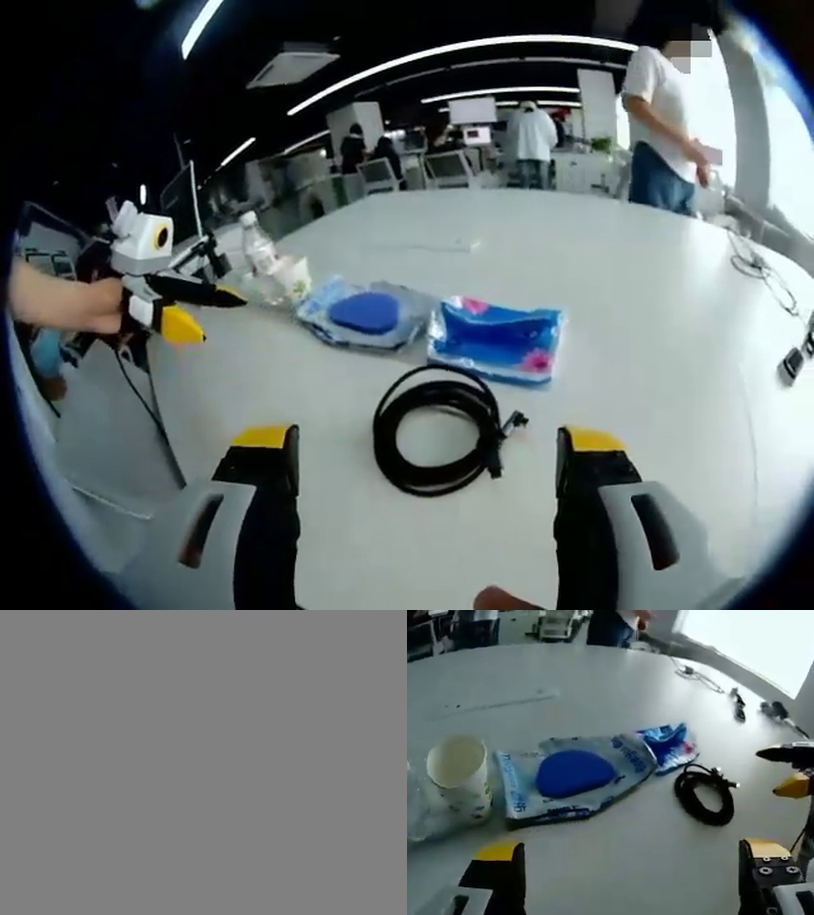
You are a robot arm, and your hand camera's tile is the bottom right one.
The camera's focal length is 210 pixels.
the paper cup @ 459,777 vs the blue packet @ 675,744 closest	the paper cup
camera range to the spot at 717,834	260 millimeters
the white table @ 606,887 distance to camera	184 millimeters
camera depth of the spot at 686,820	270 millimeters
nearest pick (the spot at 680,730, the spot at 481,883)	the spot at 481,883
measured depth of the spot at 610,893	181 millimeters
